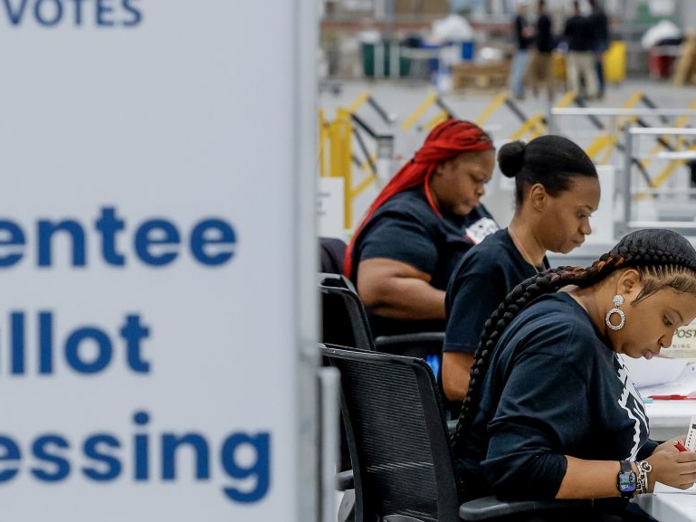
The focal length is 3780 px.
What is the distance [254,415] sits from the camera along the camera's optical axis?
13.8ft

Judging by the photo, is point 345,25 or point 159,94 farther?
point 345,25

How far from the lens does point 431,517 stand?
743cm

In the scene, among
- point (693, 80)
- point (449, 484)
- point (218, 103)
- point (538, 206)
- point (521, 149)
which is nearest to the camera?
point (218, 103)

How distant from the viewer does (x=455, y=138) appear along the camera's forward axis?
36.7 feet

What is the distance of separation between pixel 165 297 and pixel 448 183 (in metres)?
7.08

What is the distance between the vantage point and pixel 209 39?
4138mm

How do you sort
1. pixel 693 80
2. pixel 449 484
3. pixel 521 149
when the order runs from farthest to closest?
pixel 693 80 > pixel 521 149 > pixel 449 484

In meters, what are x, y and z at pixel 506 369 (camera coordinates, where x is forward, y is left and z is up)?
(7.15, -0.30, -0.21)

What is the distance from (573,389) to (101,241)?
9.63 feet

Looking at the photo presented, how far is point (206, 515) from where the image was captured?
4231 mm

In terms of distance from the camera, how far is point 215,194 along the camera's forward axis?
13.7ft

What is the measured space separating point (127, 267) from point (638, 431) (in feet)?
10.7

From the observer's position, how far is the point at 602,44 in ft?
192

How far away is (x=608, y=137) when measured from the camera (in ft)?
83.3

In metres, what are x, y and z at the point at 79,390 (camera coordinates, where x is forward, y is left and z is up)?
(4.18, 0.30, -0.14)

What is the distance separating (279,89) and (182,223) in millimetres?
183

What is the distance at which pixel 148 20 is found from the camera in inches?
163

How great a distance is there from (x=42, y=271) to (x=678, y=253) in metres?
3.20

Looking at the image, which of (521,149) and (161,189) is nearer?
(161,189)

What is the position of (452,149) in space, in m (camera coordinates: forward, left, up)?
(11.15, -0.31, 0.33)

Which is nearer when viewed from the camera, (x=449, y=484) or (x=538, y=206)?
(x=449, y=484)

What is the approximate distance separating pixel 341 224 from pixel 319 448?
13.0m
